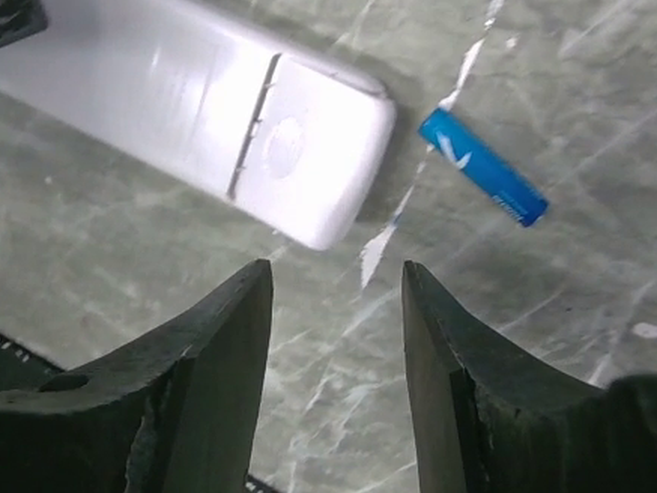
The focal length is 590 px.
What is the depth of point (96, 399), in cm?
6.4
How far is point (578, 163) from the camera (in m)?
0.170
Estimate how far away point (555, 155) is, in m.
0.171
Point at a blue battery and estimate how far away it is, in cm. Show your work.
Location: (442, 130)
Edges: (429, 118), (539, 216)
Span in pixels = √((539 − 429)² + (216 − 118)²) = 147 px
Real span ≈ 4.2 cm
Distance from the camera = focal length × real span ÷ span in pixels = 590 × 4.2 ÷ 147 = 16.9 cm
